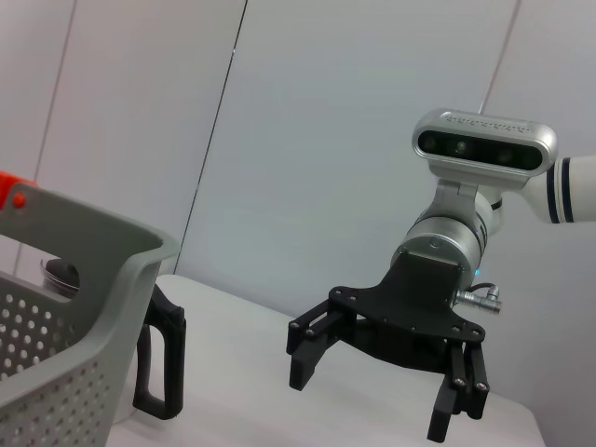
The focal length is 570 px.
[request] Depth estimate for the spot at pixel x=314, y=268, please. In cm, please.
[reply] About 90.5cm.
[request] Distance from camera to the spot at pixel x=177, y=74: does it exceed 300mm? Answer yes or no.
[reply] Yes.
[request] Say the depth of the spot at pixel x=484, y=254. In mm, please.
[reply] About 836mm.
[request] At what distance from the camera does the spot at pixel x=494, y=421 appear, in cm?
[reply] About 73.4cm.
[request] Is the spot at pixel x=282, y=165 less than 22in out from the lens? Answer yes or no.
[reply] No.
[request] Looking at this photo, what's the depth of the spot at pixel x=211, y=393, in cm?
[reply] About 58.0cm.
